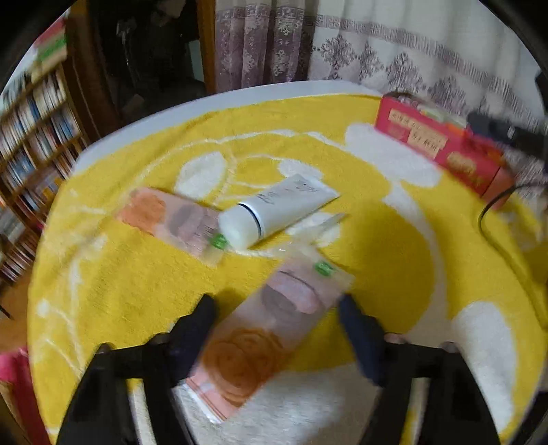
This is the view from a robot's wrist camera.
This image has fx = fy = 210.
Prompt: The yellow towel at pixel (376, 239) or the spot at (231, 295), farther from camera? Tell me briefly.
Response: I'd go with the yellow towel at pixel (376, 239).

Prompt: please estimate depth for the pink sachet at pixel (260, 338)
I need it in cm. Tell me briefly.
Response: I'd estimate 10.0 centimeters.

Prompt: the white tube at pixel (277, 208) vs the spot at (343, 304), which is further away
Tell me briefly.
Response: The white tube at pixel (277, 208) sits farther back.

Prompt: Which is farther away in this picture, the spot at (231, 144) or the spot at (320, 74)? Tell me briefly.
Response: The spot at (320, 74).

